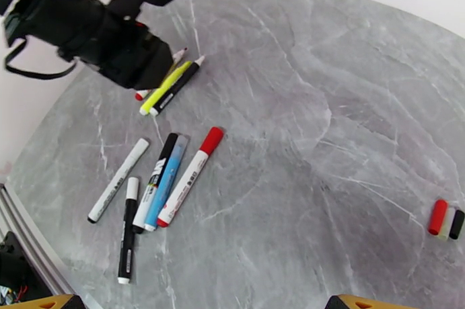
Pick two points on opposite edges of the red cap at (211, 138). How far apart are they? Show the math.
Real span: about 3.7 cm
Endpoints: (204, 151), (219, 128)
Span in the image = sqrt((219 - 204)^2 + (151 - 128)^2) = 27 px
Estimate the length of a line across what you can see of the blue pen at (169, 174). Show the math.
Real span: about 13.5 cm
Endpoints: (148, 230), (184, 136)
Span in the image = sqrt((184 - 148)^2 + (230 - 136)^2) = 101 px
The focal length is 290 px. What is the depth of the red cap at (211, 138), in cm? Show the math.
Depth = focal length * real span / span in the image = 290 * 3.7 / 27 = 39.7 cm
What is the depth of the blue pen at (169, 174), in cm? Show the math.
Depth = focal length * real span / span in the image = 290 * 13.5 / 101 = 38.8 cm
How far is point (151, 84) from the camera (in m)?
0.298
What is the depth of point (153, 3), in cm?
26.4
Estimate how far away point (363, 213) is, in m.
0.274
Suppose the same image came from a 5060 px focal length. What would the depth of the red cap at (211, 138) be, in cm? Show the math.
Depth = focal length * real span / span in the image = 5060 * 3.7 / 27 = 693.4 cm
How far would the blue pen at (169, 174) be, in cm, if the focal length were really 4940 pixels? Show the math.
Depth = focal length * real span / span in the image = 4940 * 13.5 / 101 = 660.3 cm
